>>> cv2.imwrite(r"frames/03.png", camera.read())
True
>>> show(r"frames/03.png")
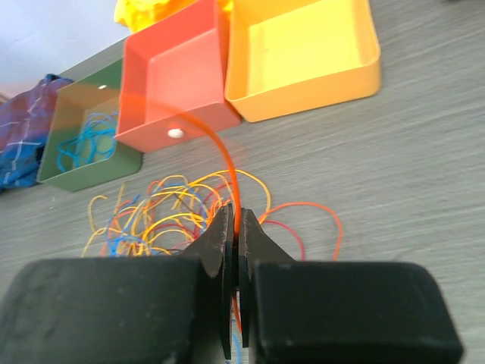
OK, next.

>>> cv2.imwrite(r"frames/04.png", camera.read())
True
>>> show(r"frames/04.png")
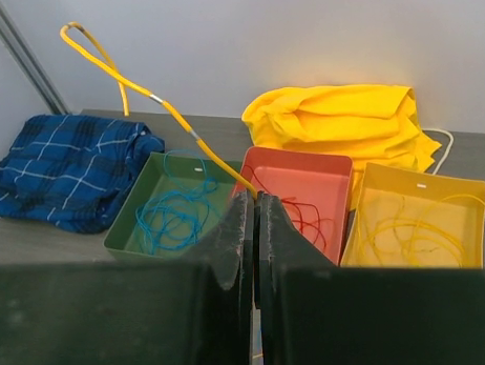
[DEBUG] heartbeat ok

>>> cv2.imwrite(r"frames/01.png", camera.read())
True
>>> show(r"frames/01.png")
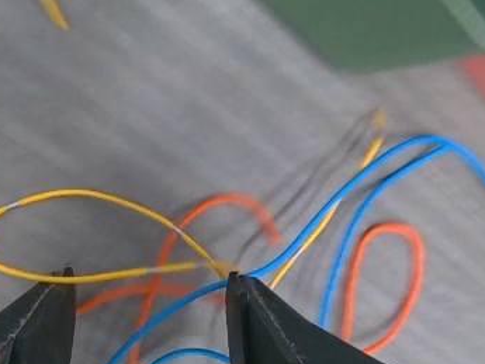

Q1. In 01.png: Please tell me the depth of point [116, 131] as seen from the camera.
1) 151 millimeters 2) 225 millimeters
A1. 1

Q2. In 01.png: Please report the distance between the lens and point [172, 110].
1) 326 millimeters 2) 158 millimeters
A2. 2

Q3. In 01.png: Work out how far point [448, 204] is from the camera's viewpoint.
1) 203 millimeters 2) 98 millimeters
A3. 1

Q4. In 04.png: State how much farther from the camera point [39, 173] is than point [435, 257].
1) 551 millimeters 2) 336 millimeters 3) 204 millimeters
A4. 3

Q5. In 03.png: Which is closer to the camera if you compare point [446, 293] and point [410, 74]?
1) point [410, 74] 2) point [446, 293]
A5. 2

